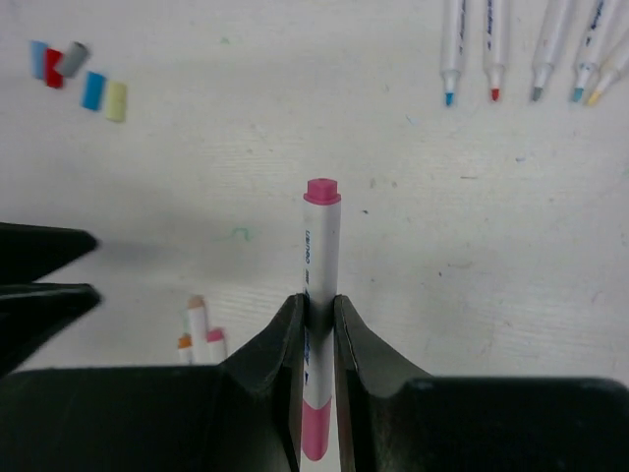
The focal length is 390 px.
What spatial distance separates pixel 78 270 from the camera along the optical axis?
1.125ft

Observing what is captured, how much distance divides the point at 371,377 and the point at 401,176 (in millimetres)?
207

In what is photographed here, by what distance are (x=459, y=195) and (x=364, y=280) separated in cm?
8.7

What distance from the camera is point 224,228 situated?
0.991 feet

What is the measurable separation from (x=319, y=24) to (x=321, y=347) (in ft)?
0.765

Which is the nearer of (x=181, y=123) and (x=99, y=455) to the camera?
(x=99, y=455)

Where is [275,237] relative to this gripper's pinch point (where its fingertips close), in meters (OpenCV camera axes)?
(-0.034, -0.021, 0.142)

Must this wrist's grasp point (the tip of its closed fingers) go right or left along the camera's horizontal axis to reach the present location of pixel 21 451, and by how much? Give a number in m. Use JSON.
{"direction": "left", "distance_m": 0.022}

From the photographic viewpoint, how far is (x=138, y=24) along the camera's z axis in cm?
31.3

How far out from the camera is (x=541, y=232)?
0.799 feet

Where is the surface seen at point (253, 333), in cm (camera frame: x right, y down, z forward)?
(-5.4, 7.1, 30.1)

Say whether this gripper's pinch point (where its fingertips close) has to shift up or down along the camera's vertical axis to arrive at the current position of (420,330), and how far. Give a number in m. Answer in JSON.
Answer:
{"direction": "down", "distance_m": 0.043}

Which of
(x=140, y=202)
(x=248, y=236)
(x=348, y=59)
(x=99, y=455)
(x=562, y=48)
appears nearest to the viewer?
(x=99, y=455)

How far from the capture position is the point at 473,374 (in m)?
0.266

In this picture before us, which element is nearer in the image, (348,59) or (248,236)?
(348,59)

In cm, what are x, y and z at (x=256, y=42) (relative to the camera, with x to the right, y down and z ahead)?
(-5.0, -14.9, 28.7)

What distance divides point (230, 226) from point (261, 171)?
49 mm

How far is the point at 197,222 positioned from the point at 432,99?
198mm

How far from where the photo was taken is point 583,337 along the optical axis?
0.789ft

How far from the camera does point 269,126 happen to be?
28.8 cm

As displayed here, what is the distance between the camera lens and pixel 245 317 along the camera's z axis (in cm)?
30.2

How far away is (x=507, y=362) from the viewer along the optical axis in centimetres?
25.3

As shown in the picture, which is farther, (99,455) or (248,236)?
(248,236)

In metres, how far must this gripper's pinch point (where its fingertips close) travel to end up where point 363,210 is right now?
0.133

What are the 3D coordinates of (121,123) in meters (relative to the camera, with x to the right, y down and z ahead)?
(-0.169, -0.100, 0.322)

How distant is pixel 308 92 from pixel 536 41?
0.492ft

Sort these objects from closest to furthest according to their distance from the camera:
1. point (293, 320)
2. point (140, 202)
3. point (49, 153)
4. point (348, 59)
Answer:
point (293, 320) < point (348, 59) < point (140, 202) < point (49, 153)
